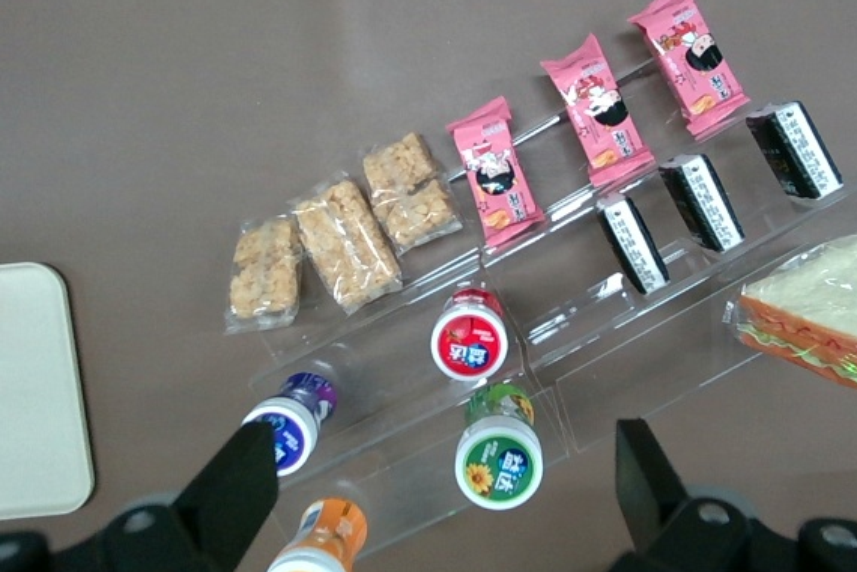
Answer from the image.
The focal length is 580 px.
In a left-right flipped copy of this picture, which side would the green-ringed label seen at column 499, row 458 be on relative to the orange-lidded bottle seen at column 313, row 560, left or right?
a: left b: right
a
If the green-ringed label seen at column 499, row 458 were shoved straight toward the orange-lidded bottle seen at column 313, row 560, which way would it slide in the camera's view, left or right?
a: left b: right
a
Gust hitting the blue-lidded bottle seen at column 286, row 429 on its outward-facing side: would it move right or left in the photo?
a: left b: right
b
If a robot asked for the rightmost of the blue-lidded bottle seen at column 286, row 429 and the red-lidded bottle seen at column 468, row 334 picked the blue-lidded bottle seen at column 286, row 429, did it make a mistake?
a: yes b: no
a
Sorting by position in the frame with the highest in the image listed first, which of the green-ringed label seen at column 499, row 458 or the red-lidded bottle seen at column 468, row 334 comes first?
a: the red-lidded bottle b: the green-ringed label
a
